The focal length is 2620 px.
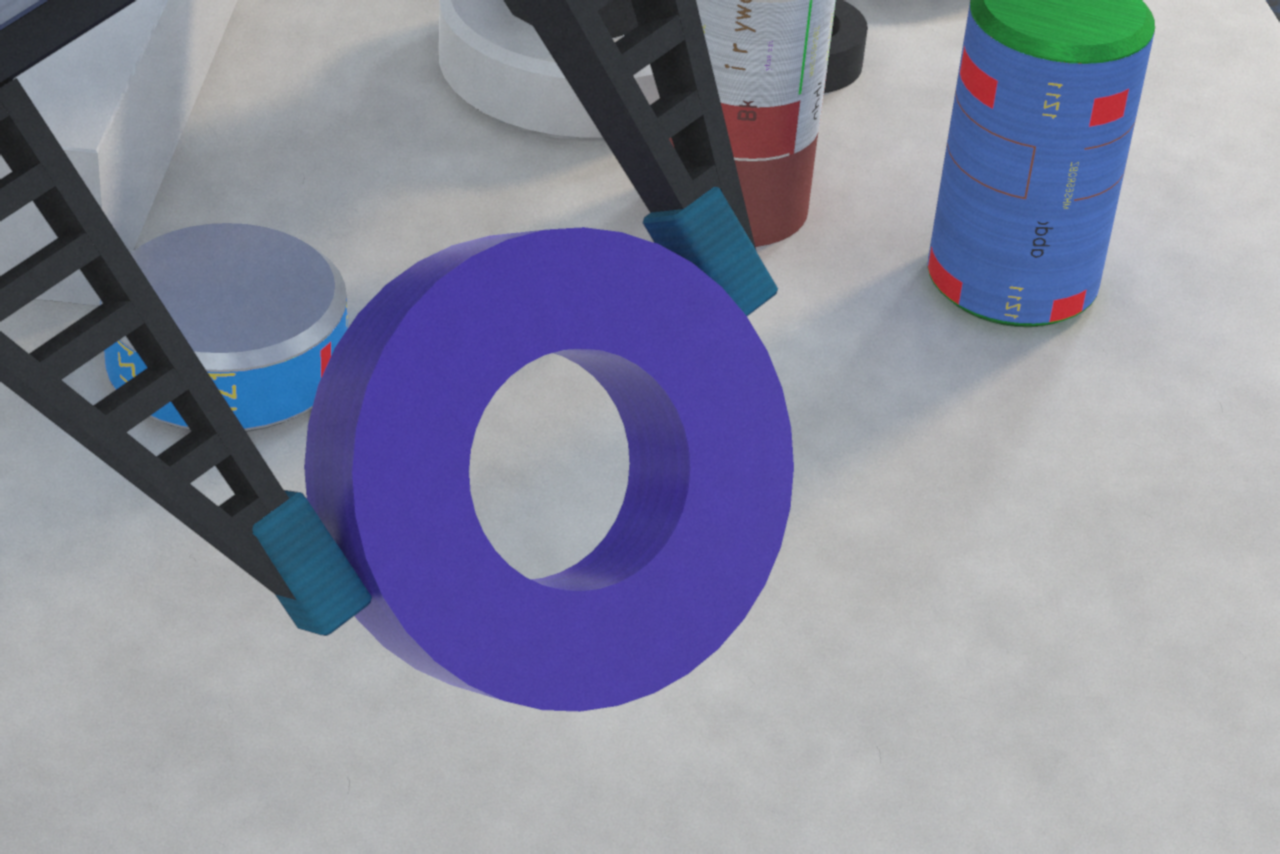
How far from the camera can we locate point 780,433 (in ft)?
1.17

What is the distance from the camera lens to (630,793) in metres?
0.79

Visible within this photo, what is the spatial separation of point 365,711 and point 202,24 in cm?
37.3

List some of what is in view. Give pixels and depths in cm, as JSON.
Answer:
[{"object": "can", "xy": [1037, 155], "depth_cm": 93.0}]

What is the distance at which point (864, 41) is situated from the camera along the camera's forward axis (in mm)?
1107

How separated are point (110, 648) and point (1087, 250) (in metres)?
0.39

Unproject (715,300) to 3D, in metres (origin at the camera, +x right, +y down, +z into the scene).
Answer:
(0.010, -0.017, 0.353)

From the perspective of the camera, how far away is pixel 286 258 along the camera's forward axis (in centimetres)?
92.7

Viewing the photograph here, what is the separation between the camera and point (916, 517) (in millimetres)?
893

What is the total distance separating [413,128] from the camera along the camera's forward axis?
3.485ft

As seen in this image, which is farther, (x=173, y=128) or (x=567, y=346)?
(x=173, y=128)

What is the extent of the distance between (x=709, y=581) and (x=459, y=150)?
2.347ft

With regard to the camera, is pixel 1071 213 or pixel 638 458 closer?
pixel 638 458

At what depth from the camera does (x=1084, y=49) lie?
2.973 feet

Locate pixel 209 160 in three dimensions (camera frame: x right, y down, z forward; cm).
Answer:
(-17.0, -10.5, 103.4)

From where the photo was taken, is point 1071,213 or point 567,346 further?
point 1071,213

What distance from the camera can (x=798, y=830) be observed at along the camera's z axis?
77.8 cm

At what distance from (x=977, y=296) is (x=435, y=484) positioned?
659 mm
